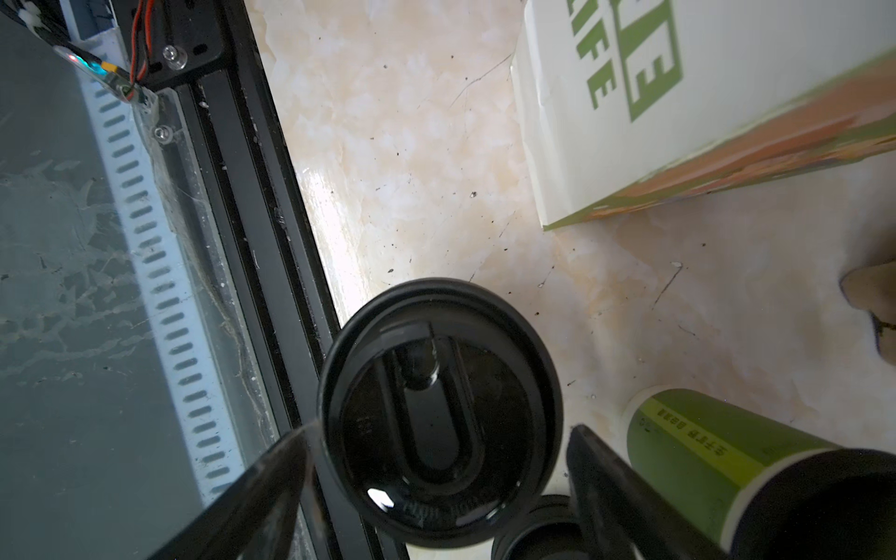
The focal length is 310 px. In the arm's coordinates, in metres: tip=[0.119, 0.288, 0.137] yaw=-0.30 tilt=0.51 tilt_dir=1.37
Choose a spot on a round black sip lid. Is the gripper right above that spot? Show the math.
Round black sip lid: at (440, 403)
Spot straight below the gripper: (432, 436)
Gap right in the picture ≈ 0.002 m
Gap up in the picture ≈ 0.010 m
Picture right, in the arm's axes = (cos(yaw), sin(yaw)) = (cos(-0.30), sin(-0.30)) = (0.955, -0.296)
Picture up, in the arm's axes = (-sin(yaw), cos(yaw)) = (0.296, 0.955)
Move = gap right × picture right + gap up × picture up = 0.002 × (0.955, -0.296) + 0.010 × (0.296, 0.955) = (0.005, 0.009) m
Target = tip + move = (0.119, 0.288) + (0.005, 0.009) = (0.124, 0.297) m
Length of the move = √(0.005² + 0.009²) = 0.010 m
Lined up (within 0.02 m)? 0.010 < 0.02, so yes
